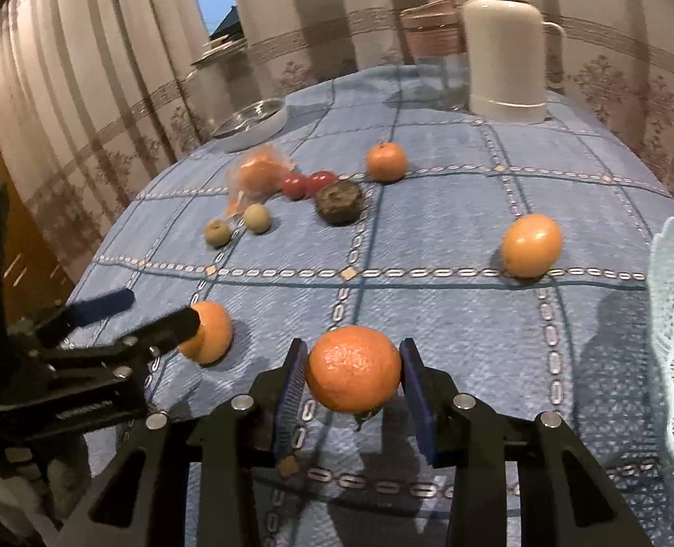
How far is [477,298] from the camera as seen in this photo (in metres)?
0.16

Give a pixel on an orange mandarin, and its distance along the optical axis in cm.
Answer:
(353, 368), 10.1 cm

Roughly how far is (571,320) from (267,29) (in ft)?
2.27

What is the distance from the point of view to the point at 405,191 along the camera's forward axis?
25.2cm

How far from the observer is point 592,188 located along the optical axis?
0.19 meters

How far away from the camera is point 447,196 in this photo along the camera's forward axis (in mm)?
232

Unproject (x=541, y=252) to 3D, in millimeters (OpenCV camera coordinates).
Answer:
(118, -12, 141)

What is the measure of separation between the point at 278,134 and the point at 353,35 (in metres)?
0.25

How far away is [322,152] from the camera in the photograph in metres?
0.34

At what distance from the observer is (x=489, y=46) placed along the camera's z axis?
258 millimetres

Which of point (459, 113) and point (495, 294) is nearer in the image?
point (495, 294)

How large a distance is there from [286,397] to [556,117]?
0.49 meters

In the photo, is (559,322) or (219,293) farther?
(219,293)

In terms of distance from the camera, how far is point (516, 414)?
11.0 cm

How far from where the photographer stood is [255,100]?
48.1cm

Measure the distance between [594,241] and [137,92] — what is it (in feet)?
3.20

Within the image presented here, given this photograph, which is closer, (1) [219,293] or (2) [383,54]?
(1) [219,293]

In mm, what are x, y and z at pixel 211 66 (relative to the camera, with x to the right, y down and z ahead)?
(-208, -336, 360)
